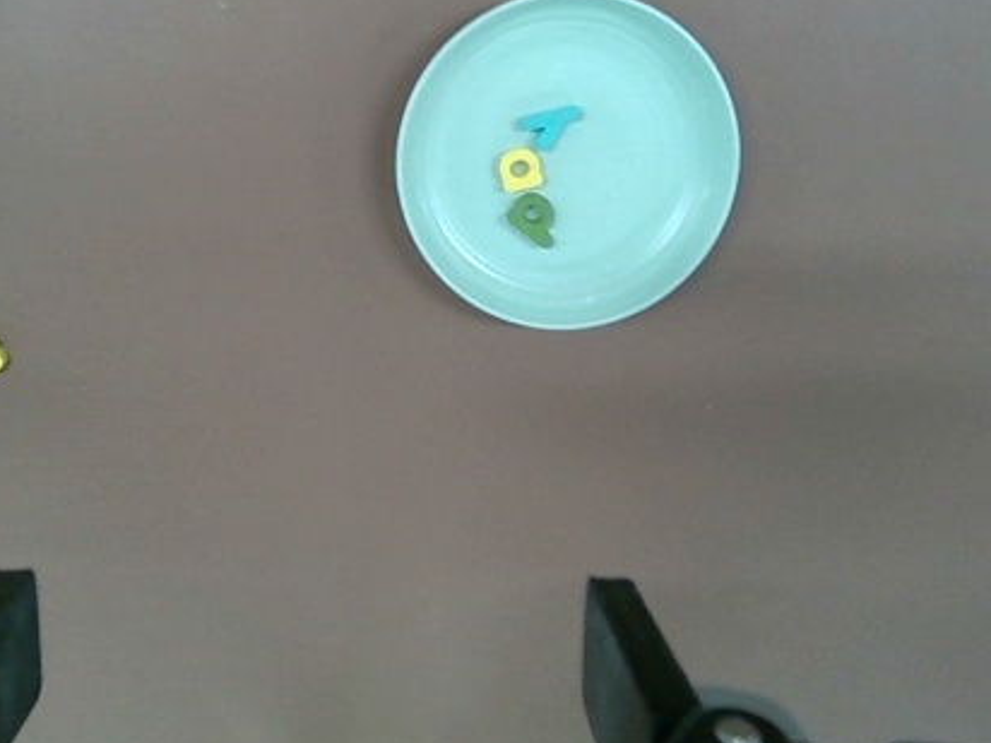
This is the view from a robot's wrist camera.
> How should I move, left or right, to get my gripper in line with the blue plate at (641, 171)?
right
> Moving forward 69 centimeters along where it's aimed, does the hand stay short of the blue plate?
no
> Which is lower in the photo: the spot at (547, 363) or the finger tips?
the finger tips
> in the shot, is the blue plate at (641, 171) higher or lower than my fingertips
higher
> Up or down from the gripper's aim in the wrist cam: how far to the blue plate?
6.5 centimeters up
